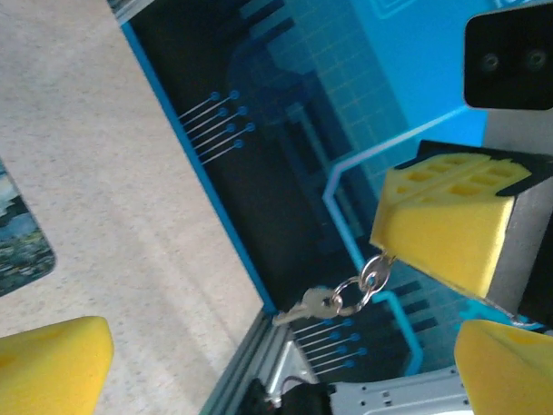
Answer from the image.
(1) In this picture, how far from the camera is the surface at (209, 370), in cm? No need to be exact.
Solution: 49 centimeters
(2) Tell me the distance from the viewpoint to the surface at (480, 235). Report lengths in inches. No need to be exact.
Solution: 4 inches
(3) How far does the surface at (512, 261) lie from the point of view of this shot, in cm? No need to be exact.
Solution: 12 centimeters
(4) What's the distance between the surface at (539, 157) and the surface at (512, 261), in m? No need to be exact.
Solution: 0.05 meters
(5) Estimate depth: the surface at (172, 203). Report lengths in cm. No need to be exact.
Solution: 59 centimeters
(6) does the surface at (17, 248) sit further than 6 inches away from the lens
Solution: yes
